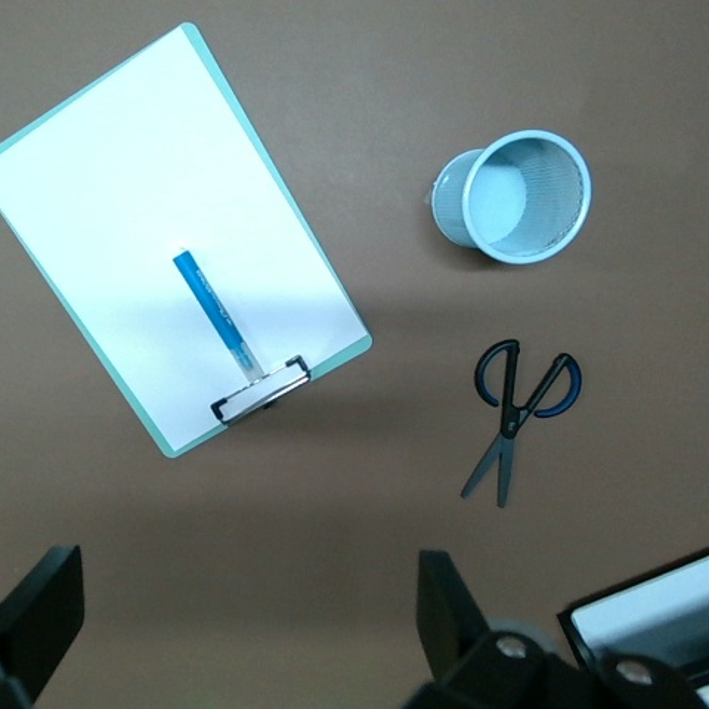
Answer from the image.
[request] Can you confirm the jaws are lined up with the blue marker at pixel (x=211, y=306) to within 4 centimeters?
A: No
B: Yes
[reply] A: No
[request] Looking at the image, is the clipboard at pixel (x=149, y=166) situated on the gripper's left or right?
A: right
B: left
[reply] B: left
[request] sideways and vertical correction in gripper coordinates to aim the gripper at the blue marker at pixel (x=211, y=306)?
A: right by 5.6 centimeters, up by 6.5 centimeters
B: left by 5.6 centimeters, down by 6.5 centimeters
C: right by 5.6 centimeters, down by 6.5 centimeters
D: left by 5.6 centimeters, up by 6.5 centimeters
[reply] D: left by 5.6 centimeters, up by 6.5 centimeters
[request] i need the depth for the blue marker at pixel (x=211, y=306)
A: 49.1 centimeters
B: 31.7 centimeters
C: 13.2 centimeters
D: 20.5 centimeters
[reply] A: 49.1 centimeters
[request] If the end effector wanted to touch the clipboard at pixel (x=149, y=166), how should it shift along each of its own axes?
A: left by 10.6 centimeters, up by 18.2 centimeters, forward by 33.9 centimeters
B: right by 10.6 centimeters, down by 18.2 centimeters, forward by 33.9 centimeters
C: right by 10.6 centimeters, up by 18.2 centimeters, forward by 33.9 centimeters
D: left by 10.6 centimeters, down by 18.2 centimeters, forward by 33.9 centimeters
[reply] A: left by 10.6 centimeters, up by 18.2 centimeters, forward by 33.9 centimeters
